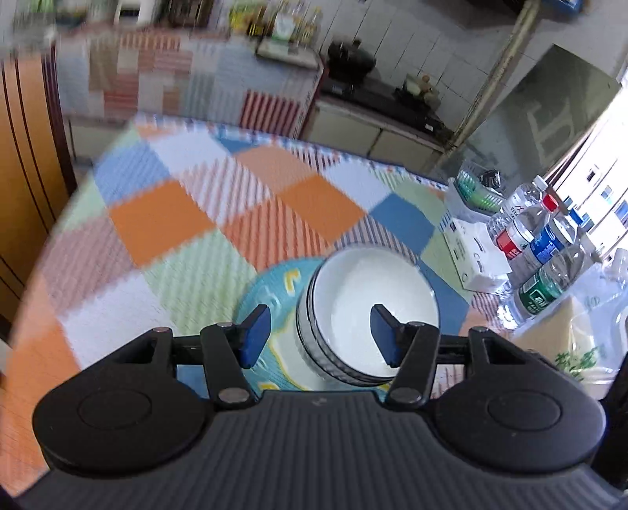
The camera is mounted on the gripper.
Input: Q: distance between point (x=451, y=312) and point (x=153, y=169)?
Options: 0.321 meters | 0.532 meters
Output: 0.532 meters
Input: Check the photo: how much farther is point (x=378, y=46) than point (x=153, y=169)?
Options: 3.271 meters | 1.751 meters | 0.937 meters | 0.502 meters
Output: 0.937 meters
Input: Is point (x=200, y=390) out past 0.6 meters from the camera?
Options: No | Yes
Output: No
